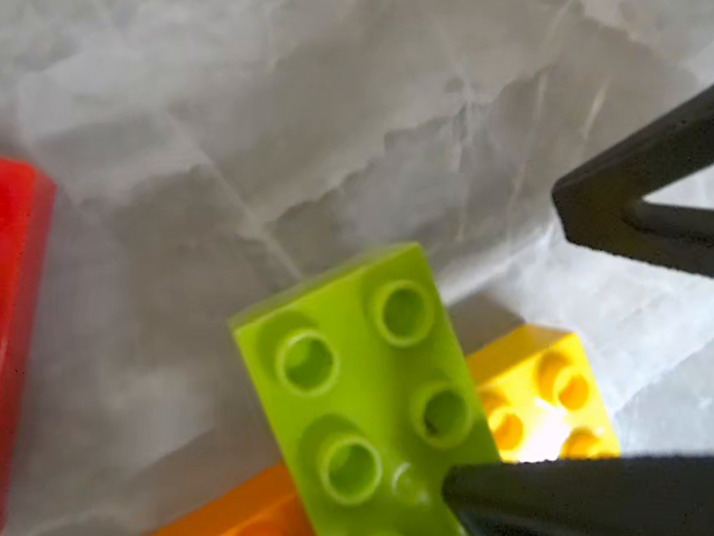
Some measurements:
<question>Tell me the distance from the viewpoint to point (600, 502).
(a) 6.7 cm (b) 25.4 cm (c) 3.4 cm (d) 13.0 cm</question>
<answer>a</answer>
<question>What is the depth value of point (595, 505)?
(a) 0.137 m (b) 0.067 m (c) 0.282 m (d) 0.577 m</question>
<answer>b</answer>
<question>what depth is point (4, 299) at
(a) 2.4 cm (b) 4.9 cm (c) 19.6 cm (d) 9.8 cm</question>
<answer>d</answer>
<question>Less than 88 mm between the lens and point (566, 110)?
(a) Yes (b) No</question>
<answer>b</answer>
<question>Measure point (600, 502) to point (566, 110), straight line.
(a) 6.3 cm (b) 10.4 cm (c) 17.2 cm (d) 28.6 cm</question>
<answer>b</answer>
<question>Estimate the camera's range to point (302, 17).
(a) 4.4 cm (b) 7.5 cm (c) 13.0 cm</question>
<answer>c</answer>
